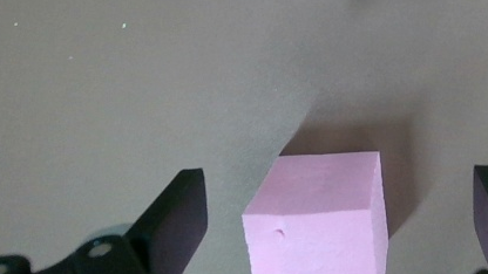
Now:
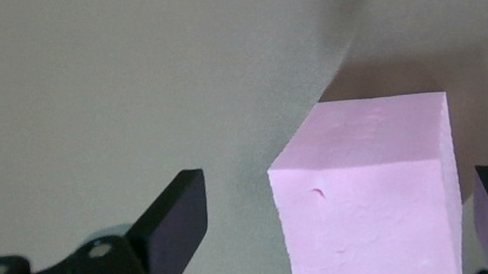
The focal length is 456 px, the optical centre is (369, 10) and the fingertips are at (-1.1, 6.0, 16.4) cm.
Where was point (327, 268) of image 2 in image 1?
out of view
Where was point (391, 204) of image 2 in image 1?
[333, 242]
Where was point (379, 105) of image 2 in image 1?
[327, 161]
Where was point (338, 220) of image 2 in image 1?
[293, 254]
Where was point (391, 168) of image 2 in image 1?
[335, 214]
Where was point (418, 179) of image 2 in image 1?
[353, 223]
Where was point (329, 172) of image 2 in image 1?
[288, 217]
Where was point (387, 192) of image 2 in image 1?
[331, 233]
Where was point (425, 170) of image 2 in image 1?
[359, 217]
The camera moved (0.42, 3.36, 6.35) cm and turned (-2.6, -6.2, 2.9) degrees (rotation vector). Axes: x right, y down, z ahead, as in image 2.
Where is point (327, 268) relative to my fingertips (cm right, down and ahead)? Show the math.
Same point in image 1: out of view, so can't triangulate
Depth by eye ~ 16.8 cm
Right of the camera ~ -1.6 cm
Down from the camera ~ 9.7 cm
From the fingertips = (right, down, depth) - fingertips = (-1.6, 9.7, 16.8) - (-1.1, 6.0, 16.4) = (-0.5, 3.7, 0.4) cm
Is that point where the fingertips would close? no
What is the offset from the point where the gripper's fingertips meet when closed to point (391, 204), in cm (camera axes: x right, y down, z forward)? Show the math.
Same point in image 1: (333, 242)
Lens distortion: small, but the parallax is too slight for a reliable depth
Depth by eye ~ 15.7 cm
Right of the camera = (x - centre x) * depth / focal length = (391 - 369) * 15.7 / 456 = 0.8 cm
Down from the camera = (y - centre y) * depth / focal length = (204 - 10) * 15.7 / 456 = 6.7 cm
From the fingertips = (right, down, depth) - fingertips = (0.8, 6.7, 15.7) - (-1.1, 6.0, 16.4) = (1.9, 0.7, -0.7) cm
Is that point where the fingertips would close? yes
